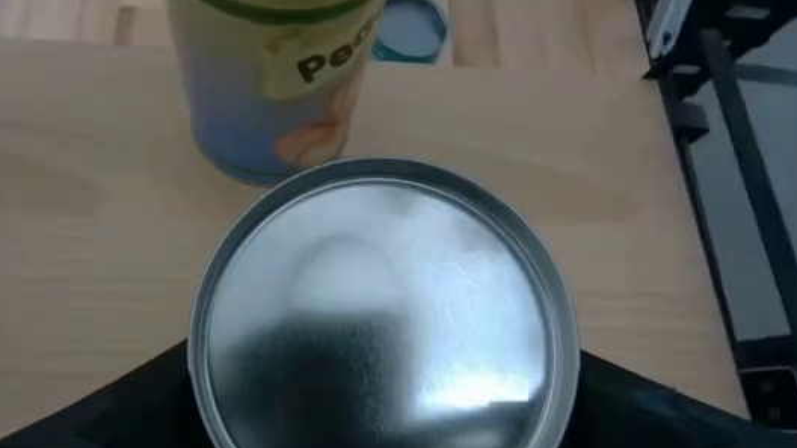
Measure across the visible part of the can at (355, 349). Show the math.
Physical size: about 6.8 cm
Edge pixels: (187, 349), (578, 349)
Apparent size = 578 - 187 = 391 px
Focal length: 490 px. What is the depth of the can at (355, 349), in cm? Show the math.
Distance = focal length * physical size / apparent size = 490 * 6.8 / 391 = 8.5 cm
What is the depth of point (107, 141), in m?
0.197
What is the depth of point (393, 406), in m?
0.083
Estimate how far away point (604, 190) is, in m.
0.225
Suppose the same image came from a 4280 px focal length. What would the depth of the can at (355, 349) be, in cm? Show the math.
Distance = focal length * physical size / apparent size = 4280 * 6.8 / 391 = 74.4 cm
